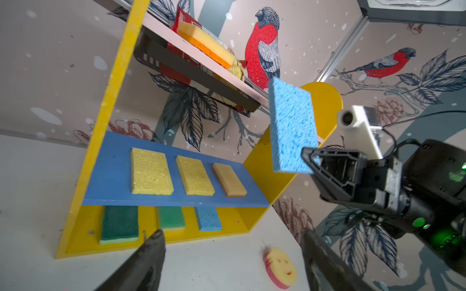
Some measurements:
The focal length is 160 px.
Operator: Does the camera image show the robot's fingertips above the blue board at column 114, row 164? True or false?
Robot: False.
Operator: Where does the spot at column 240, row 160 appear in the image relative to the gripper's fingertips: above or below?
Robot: Above.
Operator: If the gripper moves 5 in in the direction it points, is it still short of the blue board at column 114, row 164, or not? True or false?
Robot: True.
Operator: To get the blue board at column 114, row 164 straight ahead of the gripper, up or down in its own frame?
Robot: Down.
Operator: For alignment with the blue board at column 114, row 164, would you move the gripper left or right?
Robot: left
